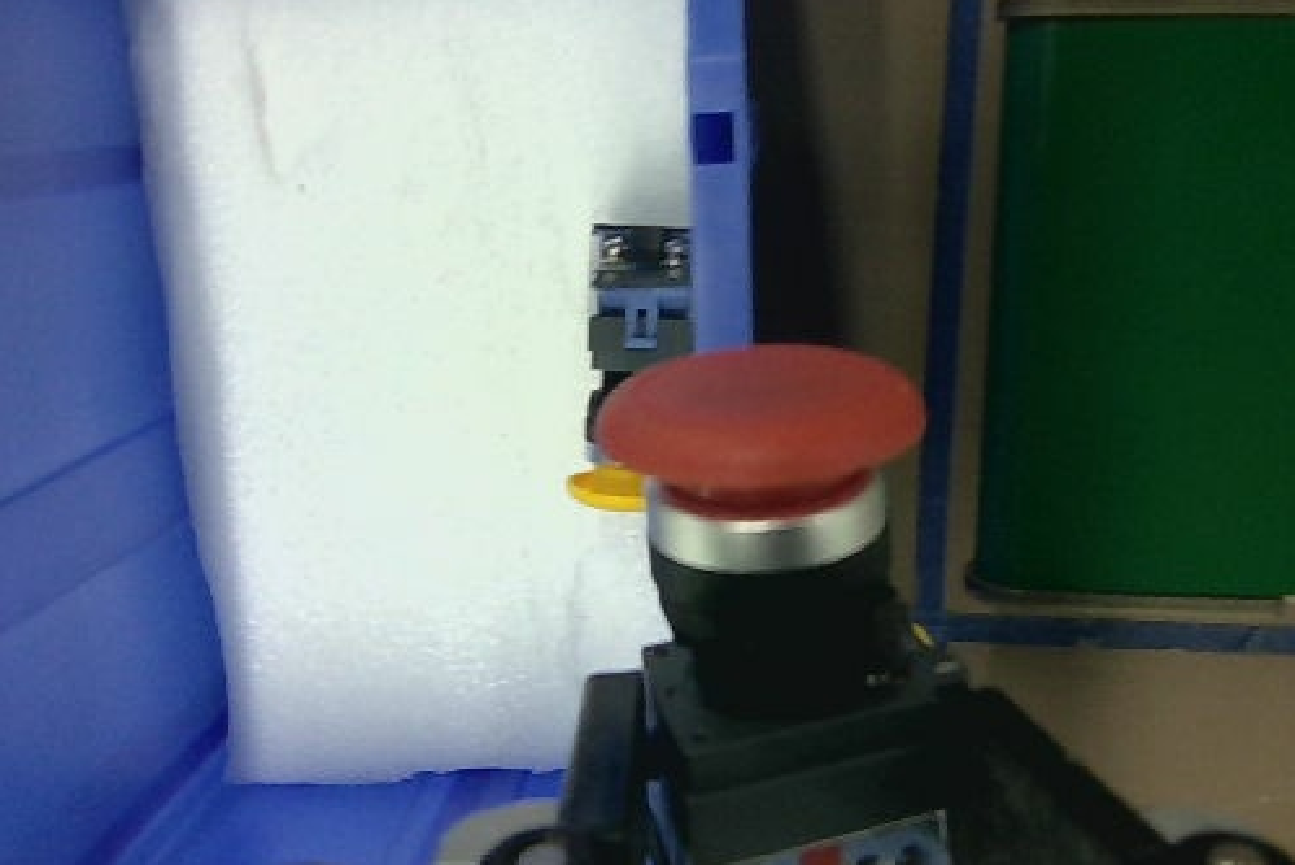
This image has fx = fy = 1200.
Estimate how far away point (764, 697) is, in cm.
14.5
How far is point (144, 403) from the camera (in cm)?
35.3
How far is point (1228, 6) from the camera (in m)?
0.29
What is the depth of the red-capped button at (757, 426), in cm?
15.2
